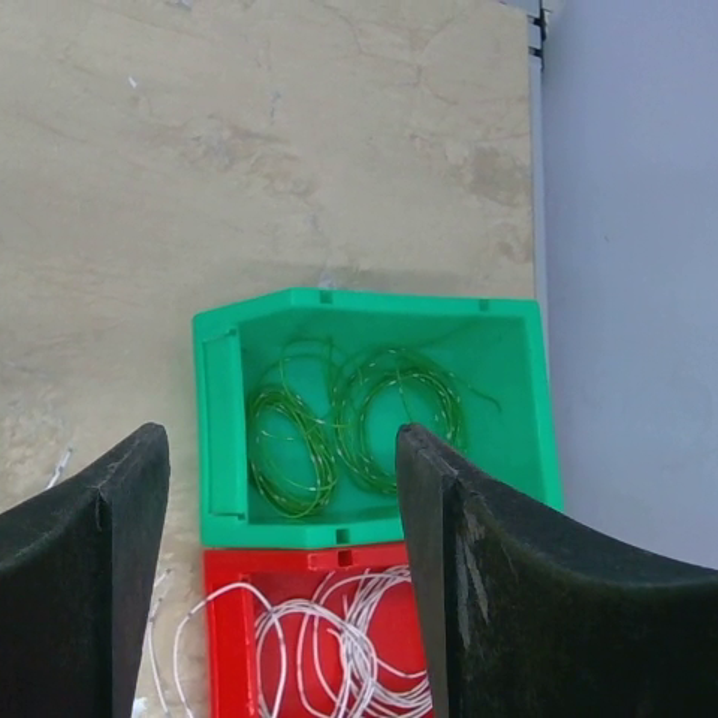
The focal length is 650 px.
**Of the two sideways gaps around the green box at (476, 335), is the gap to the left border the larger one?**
yes

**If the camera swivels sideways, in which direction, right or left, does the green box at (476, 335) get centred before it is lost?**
right

